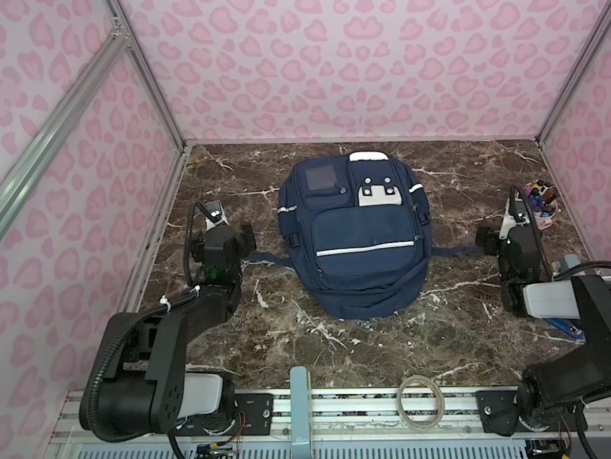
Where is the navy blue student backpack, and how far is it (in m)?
(356, 226), 0.909 m
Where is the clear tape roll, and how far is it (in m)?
(442, 405), 0.739 m
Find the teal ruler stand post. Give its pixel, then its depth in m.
(301, 378), 0.741 m
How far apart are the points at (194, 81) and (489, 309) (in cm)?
98.3
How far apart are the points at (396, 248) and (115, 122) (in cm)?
75.7
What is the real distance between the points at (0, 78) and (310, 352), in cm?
77.0
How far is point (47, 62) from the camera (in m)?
0.735
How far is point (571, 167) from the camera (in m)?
1.142
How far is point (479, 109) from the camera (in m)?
1.179
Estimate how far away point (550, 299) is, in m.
0.622
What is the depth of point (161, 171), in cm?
118.4
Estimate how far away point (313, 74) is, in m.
1.086
